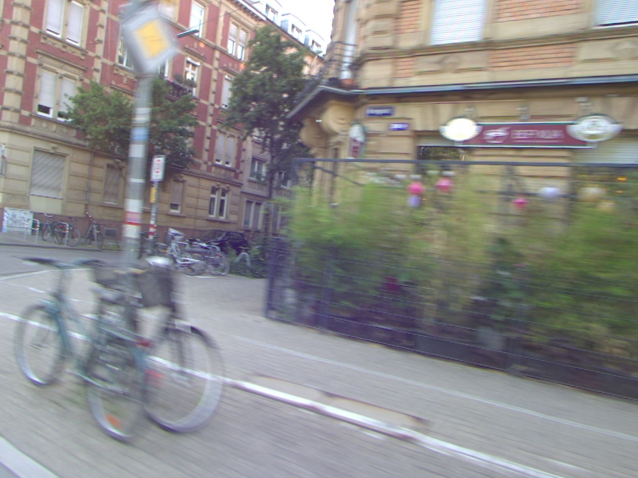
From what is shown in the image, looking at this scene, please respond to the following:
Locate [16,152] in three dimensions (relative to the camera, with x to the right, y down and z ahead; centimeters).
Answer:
(-1328, -365, 2006)

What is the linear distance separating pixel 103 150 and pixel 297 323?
673 inches

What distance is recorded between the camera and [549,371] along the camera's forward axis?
596 centimetres

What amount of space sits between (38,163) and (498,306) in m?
21.6

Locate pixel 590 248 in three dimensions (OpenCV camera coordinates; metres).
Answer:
(3.07, 0.10, 5.89)

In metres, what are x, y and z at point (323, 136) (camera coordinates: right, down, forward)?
(0.10, -2.56, 12.69)

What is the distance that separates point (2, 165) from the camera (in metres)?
16.1

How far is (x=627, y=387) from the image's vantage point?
18.6 ft

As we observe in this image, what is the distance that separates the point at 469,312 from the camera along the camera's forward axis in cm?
645

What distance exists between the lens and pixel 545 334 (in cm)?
600

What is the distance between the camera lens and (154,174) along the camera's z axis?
13.1 m

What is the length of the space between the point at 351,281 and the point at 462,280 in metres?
1.53

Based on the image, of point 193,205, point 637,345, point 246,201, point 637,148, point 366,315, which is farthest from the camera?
point 246,201

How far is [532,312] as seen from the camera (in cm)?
612

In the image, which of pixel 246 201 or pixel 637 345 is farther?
pixel 246 201

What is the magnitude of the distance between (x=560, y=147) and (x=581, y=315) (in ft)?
12.9

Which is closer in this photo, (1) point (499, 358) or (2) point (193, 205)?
(1) point (499, 358)

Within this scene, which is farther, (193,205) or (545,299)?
(193,205)

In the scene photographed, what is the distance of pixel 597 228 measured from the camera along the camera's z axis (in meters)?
5.92

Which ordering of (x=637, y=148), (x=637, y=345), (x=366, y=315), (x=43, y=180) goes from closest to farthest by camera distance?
(x=637, y=345), (x=366, y=315), (x=637, y=148), (x=43, y=180)

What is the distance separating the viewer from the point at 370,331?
6.95m

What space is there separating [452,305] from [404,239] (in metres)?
1.19

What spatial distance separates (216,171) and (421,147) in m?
22.6
